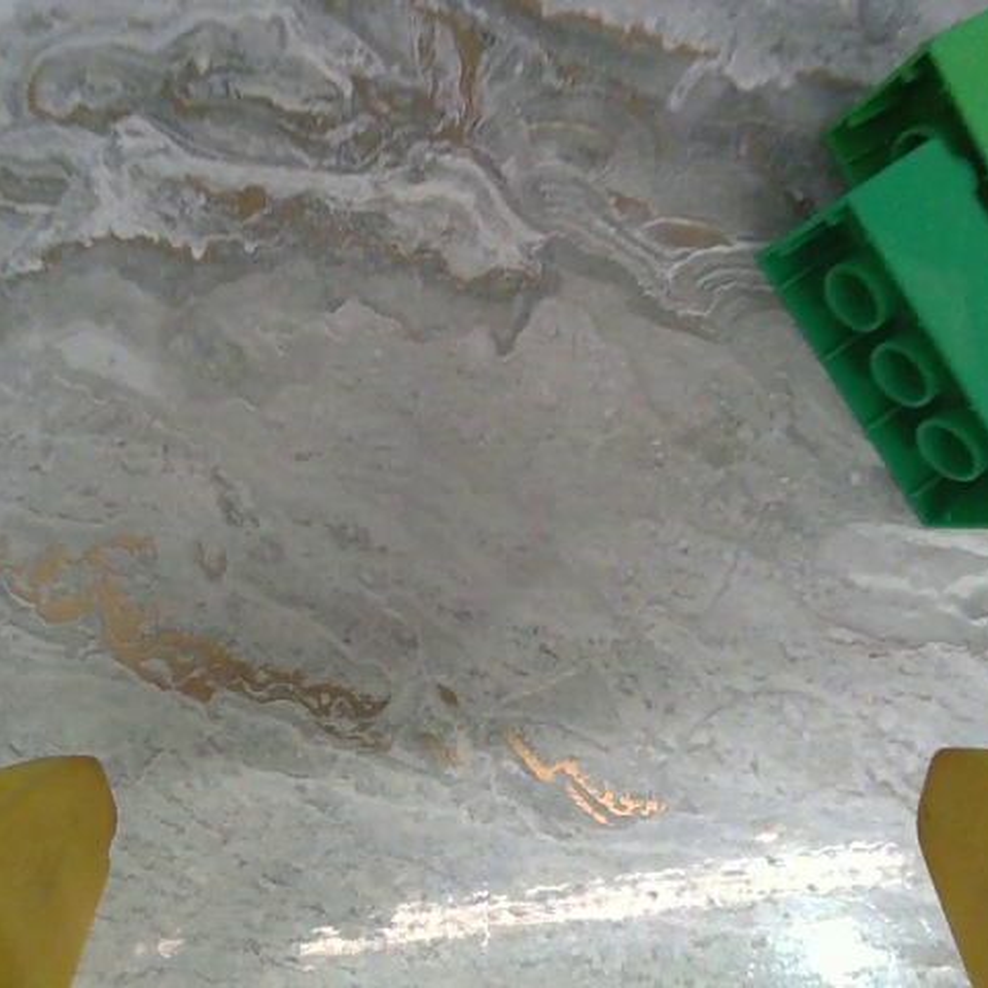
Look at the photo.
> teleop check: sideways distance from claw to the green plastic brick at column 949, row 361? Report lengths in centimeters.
Right: 6.9 centimetres
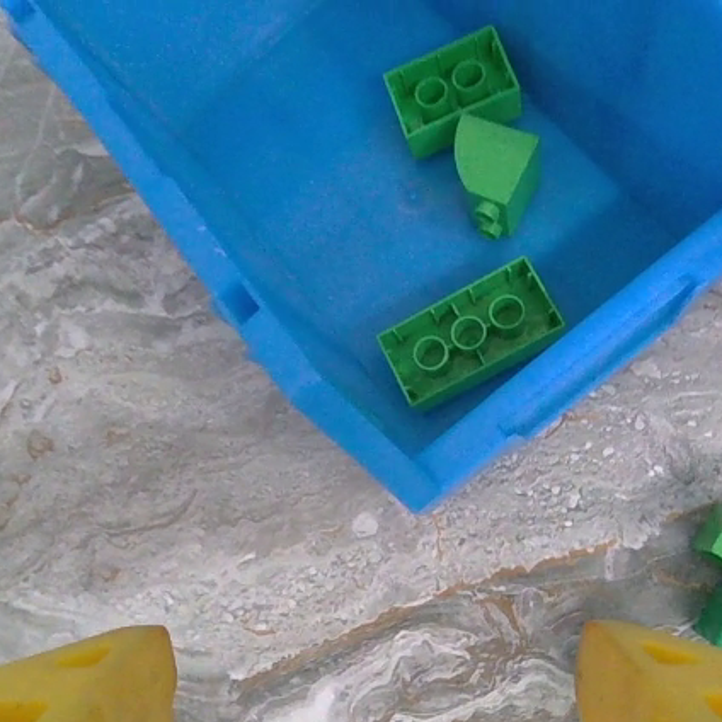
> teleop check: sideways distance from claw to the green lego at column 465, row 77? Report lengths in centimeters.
Right: 3.8 centimetres
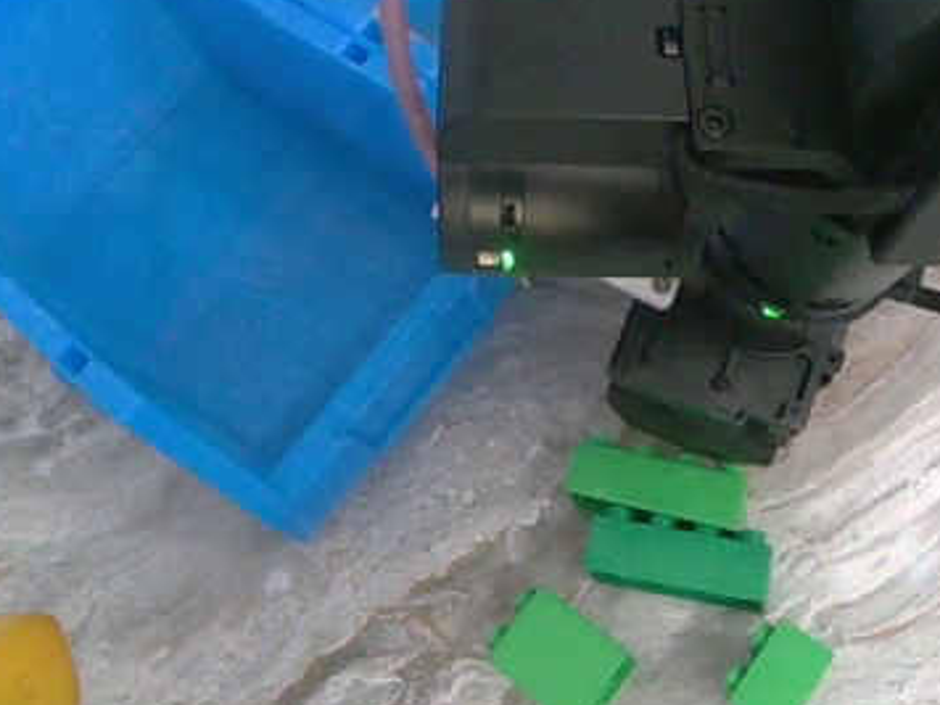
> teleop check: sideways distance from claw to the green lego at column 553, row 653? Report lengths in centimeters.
Left: 0.9 centimetres
